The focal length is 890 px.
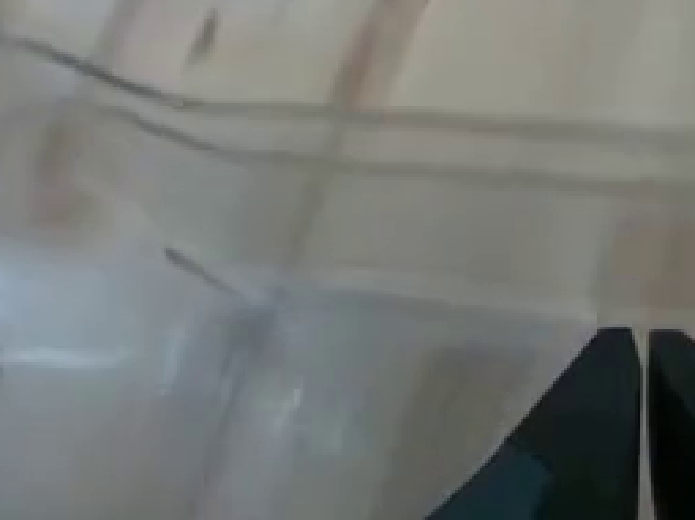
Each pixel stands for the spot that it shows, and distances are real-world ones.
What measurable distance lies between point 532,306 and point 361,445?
2.62 inches

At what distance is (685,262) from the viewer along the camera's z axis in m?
0.252

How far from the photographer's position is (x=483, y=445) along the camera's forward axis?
0.854 ft

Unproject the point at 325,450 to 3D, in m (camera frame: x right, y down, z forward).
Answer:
(-0.005, 0.058, 0.280)

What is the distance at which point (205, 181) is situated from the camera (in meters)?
0.332

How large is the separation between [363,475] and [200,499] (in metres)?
0.053

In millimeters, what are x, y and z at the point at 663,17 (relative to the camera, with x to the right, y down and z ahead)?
(106, -82, 281)

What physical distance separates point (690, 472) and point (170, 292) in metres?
0.259

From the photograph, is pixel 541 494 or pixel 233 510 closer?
pixel 541 494

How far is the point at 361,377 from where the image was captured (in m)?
0.283

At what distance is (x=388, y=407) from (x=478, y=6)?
0.144 metres

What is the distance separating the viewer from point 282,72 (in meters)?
0.335

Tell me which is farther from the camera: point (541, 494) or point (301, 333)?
point (301, 333)

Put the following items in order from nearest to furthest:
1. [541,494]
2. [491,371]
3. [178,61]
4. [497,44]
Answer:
[541,494] → [491,371] → [497,44] → [178,61]

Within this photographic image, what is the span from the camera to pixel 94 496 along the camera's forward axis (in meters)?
0.307

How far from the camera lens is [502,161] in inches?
11.33

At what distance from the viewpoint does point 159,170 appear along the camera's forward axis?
342mm

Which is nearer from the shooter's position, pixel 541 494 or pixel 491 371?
pixel 541 494

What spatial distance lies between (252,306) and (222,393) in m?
0.029

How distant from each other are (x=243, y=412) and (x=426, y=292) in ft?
0.225

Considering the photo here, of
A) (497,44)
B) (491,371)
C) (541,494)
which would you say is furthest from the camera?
(497,44)

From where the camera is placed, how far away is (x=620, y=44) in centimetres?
28.4

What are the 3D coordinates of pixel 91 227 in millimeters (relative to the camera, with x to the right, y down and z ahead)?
(-88, -12, 345)
